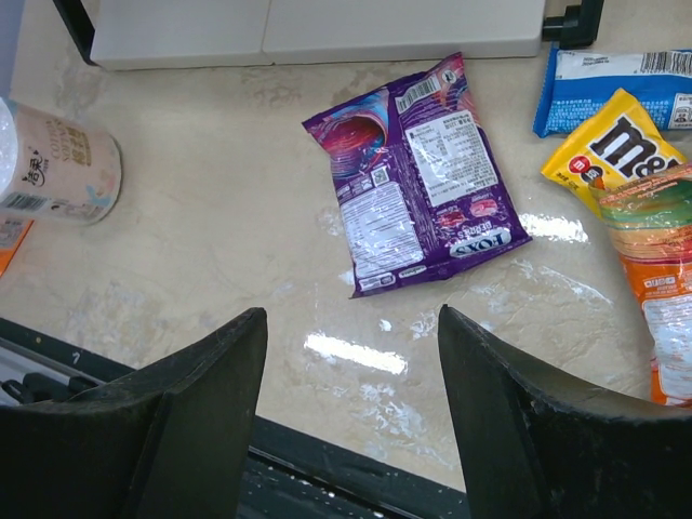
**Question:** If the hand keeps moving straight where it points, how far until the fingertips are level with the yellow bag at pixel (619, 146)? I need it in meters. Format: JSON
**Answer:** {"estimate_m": 0.146}

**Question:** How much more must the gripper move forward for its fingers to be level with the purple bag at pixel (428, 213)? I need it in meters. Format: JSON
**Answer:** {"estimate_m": 0.145}

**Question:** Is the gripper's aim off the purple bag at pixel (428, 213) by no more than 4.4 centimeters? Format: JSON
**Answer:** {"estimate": false}

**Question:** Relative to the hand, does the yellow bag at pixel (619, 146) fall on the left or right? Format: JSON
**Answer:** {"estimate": "right"}

